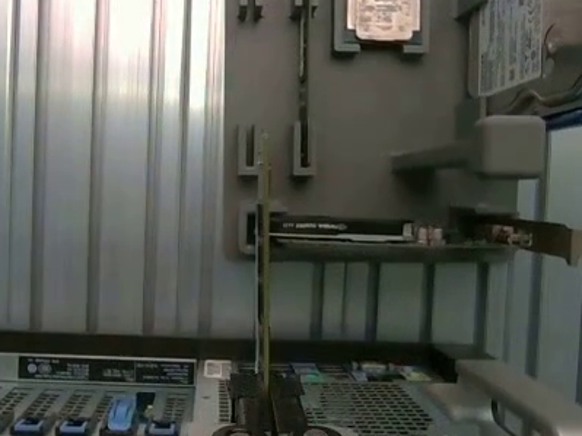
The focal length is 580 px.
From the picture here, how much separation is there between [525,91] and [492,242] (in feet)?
0.293

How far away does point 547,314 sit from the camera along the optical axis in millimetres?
436

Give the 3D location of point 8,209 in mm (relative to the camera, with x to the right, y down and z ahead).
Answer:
(-197, -6, 382)

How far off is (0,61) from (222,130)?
0.161 metres

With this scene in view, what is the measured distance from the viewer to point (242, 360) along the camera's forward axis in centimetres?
38.7

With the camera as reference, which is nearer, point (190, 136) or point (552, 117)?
point (552, 117)

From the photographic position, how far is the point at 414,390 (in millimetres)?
354

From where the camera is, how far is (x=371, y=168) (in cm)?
40.5

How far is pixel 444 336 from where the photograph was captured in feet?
1.394

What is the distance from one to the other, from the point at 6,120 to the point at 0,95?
0.018 metres

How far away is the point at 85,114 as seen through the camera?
387mm

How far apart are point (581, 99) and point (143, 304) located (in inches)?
11.37

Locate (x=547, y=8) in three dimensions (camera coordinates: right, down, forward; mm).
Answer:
(133, -110, 311)

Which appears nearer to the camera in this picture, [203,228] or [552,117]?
[552,117]

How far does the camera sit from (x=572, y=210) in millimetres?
437

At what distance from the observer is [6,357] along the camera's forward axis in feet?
1.204
